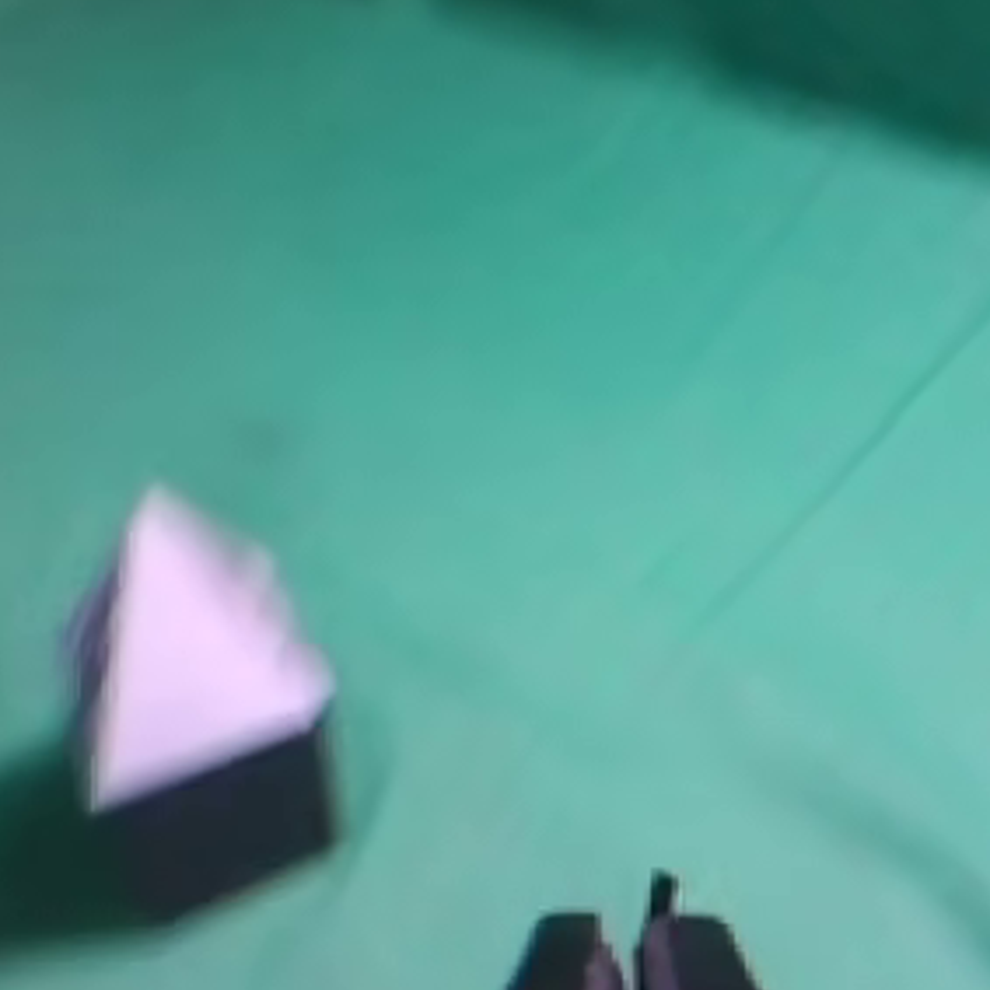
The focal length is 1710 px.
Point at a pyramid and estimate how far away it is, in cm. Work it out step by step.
Position in the image: (197, 683)
Opposite edges: (78, 710), (329, 684)
Apparent size = √((329 − 78)² + (710 − 684)²) = 252 px
True size ≈ 6.3 cm
Depth = focal length × true size ÷ apparent size = 1710 × 6.3 ÷ 252 = 42.8 cm
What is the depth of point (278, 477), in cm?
62.6
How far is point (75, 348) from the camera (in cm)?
69.7
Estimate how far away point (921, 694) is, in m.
0.537
